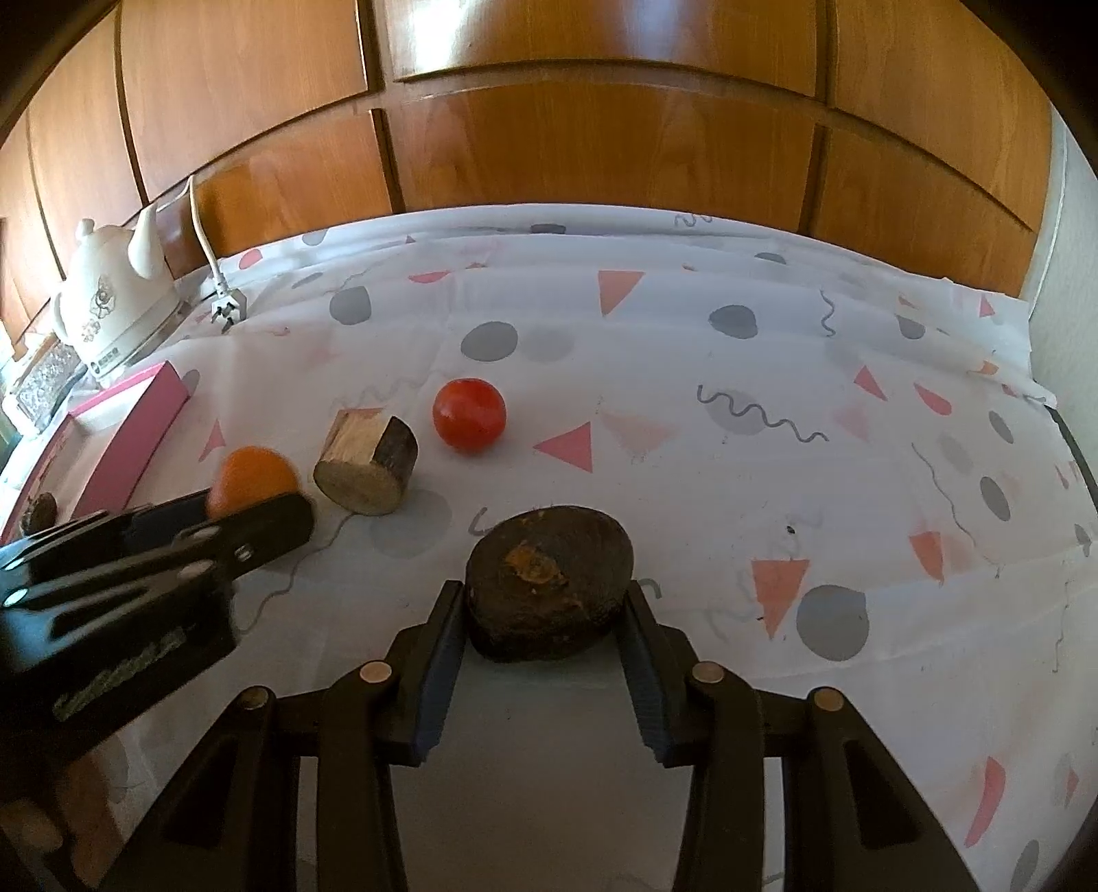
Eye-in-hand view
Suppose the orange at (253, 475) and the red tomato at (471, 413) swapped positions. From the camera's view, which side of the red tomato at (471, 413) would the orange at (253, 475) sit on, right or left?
right
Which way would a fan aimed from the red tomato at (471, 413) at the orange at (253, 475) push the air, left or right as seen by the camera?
left
